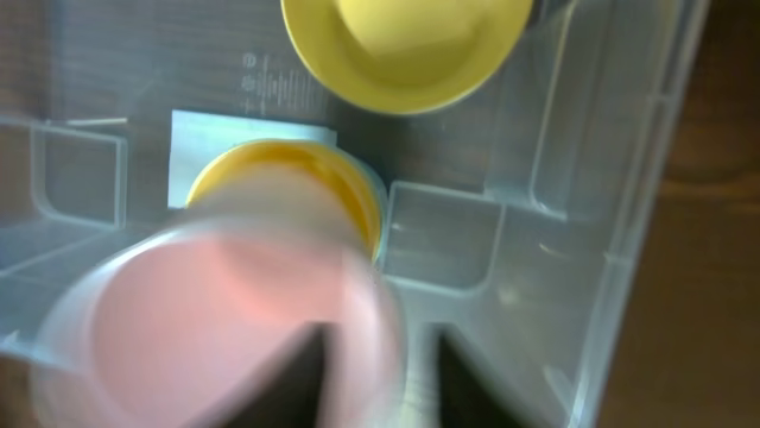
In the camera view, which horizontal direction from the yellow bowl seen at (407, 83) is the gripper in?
left

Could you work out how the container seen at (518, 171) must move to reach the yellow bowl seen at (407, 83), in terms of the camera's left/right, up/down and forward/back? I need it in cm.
left by 7.4, then up by 4.8, then back by 2.7

